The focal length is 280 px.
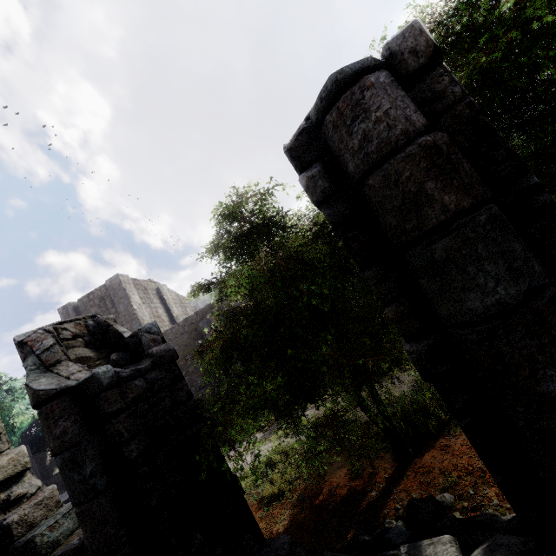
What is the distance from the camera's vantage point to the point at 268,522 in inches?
292

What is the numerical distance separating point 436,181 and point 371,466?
788 cm

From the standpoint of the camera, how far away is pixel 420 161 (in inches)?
72.1

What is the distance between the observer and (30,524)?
15.9 ft

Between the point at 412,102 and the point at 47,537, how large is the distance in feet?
25.2

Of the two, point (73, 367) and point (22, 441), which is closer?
point (73, 367)

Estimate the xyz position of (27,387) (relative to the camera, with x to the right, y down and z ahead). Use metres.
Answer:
(-3.12, 1.36, 3.46)

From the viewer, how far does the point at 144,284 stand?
84.1ft

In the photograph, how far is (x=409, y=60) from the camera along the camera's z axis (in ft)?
6.79

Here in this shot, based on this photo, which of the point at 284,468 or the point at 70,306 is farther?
the point at 70,306

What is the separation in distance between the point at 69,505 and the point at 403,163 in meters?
7.50

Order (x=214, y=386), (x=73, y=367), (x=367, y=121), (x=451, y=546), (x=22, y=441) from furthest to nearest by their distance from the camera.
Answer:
(x=22, y=441) > (x=214, y=386) > (x=73, y=367) > (x=451, y=546) > (x=367, y=121)

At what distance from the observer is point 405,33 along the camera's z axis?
2.05 meters

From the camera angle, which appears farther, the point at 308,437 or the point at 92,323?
the point at 92,323

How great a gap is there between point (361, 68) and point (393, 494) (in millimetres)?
7747

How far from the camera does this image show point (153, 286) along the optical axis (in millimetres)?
26938

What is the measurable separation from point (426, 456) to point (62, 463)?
24.0 feet

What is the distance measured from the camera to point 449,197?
69.7 inches

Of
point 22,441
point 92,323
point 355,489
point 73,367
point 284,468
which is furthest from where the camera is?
point 22,441

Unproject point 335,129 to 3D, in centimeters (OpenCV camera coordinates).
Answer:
(44, -113, 211)

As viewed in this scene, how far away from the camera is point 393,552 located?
3211 mm

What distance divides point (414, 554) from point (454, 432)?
4.95 meters

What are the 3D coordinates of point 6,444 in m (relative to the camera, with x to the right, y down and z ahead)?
(-5.70, 3.49, 5.84)
